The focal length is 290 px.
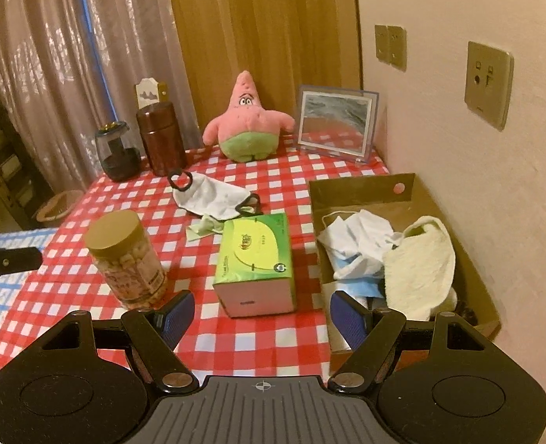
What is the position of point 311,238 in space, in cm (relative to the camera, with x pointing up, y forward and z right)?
(-2.9, 50.8, 6.7)

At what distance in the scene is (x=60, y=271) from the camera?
511 millimetres

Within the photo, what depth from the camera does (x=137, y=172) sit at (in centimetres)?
80.5

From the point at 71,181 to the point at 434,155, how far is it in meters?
2.36

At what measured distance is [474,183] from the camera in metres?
0.32

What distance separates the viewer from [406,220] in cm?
50.3

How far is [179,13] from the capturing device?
0.63 meters

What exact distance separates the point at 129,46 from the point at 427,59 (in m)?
1.66

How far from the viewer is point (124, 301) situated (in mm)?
417

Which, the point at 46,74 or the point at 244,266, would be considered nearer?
the point at 244,266

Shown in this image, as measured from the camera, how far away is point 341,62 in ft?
2.40

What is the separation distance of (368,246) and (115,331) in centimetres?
38.9

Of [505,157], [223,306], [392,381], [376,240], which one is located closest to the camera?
[392,381]

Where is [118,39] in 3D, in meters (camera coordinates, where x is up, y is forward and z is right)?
(1.097, 1.324, -0.910)

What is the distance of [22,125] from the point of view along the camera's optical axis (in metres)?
1.57

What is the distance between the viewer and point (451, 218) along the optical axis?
15.64 inches

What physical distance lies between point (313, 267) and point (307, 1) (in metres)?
0.69

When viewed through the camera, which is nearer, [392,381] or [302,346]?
[392,381]

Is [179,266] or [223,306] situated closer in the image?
[223,306]

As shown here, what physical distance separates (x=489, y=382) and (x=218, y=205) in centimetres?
54.5

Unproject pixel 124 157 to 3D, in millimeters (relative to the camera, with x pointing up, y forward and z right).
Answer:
(189, 764, -433)

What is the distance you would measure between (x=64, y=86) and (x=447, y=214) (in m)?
2.15

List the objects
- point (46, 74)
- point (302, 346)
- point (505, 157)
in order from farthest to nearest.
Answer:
point (46, 74) > point (302, 346) > point (505, 157)
